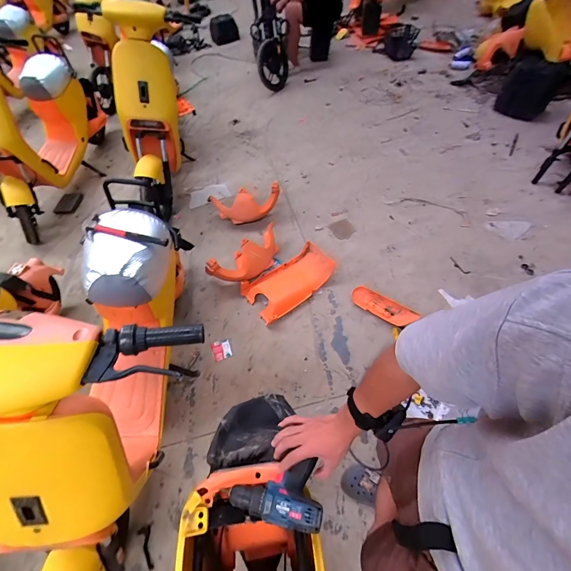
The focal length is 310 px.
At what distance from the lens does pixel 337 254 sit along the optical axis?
1736 millimetres

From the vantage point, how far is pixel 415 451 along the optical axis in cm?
57.0

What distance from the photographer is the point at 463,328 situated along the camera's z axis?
0.973 feet

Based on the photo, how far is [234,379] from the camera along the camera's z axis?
1.396 m

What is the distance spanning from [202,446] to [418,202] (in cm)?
194.7

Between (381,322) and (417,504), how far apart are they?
1054 millimetres

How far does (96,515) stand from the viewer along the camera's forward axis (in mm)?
685

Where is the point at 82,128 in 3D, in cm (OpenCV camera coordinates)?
(-149.0, -114.7, 223.4)

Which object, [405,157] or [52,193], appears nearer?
[52,193]

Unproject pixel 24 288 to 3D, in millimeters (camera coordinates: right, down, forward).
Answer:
(-1076, 13, 1260)

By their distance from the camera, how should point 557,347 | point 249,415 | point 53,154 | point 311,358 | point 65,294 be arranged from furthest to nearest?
point 53,154 > point 65,294 > point 311,358 > point 249,415 > point 557,347

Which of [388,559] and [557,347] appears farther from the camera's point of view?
[388,559]

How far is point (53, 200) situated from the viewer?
2085 millimetres

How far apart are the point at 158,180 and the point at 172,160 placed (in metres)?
0.201

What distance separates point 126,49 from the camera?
1.483 metres

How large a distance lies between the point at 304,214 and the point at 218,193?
0.643 metres

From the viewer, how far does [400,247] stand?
1.805 meters

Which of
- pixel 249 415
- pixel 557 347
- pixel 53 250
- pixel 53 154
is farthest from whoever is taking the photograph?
pixel 53 154

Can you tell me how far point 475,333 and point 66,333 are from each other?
0.569 m

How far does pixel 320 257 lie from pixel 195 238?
0.854 metres

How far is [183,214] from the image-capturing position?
2.145m

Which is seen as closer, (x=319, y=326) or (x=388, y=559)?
(x=388, y=559)

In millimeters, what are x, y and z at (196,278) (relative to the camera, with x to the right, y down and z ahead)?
(-499, -38, 1719)
